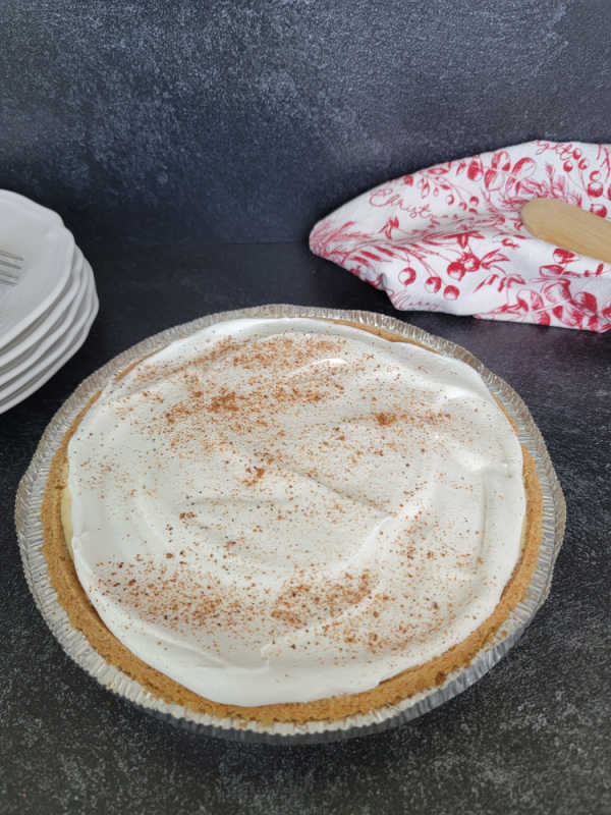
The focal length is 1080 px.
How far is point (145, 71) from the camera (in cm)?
63.8
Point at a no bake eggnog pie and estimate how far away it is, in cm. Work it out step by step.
Pixel: (291, 518)
Edges: (47, 530), (540, 509)
Size in pixels = sqrt((540 - 47)**2 + (530 - 509)**2) = 493 px
Physical size ~ 22.6 cm
Depth = focal length * physical size / size in pixels = 1080 * 22.6 / 493 = 49.5 cm
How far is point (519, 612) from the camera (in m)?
0.483
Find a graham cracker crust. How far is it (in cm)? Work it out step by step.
Pixel: (297, 708)
Edges: (57, 594), (497, 627)
Size in pixels = sqrt((497 - 57)**2 + (627 - 594)**2) = 441 px
Physical size ~ 19.3 cm
Depth = focal length * physical size / size in pixels = 1080 * 19.3 / 441 = 47.3 cm
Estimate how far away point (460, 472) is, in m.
0.512
